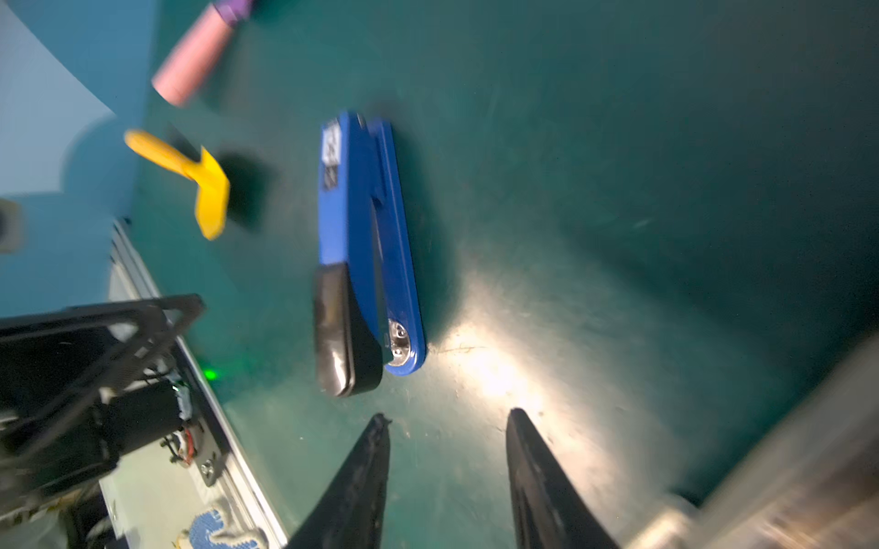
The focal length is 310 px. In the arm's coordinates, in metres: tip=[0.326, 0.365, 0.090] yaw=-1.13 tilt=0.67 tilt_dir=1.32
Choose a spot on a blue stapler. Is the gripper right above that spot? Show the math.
Blue stapler: pixel (367, 315)
Spot straight below the gripper: (516, 345)
Offset right in the picture: about -0.067 m
Offset up in the picture: about 0.015 m
Picture right, in the arm's axes = (cos(yaw), sin(yaw)) = (cos(-1.13), sin(-1.13)) = (0.427, -0.904)
Picture up, in the arm's axes = (-sin(yaw), cos(yaw)) = (0.904, 0.427)
Move = offset right * picture right + offset up * picture up = -0.067 * (0.427, -0.904) + 0.015 * (0.904, 0.427) = (-0.015, 0.067) m
Goal = tip + move = (0.326, 0.365) + (-0.015, 0.067) = (0.311, 0.432) m
Length of the move = sqrt((-0.015)^2 + 0.067^2) = 0.069 m
Lined up (within 0.02 m)? 0.069 >= 0.02, so no
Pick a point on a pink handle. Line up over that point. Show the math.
Pink handle: pixel (190, 61)
Spot straight below the gripper: (516, 345)
Offset right in the picture: about -0.306 m
Offset up in the picture: about 0.202 m
Picture right, in the arm's axes = (cos(yaw), sin(yaw)) = (cos(-1.13), sin(-1.13)) = (0.427, -0.904)
Picture up, in the arm's axes = (-sin(yaw), cos(yaw)) = (0.904, 0.427)
Move = offset right * picture right + offset up * picture up = -0.306 * (0.427, -0.904) + 0.202 * (0.904, 0.427) = (0.052, 0.363) m
Goal = tip + move = (0.326, 0.365) + (0.052, 0.363) = (0.378, 0.728) m
Length of the move = sqrt(0.052^2 + 0.363^2) = 0.367 m
Lined up to begin with (within 0.02 m)? 0.367 >= 0.02, so no
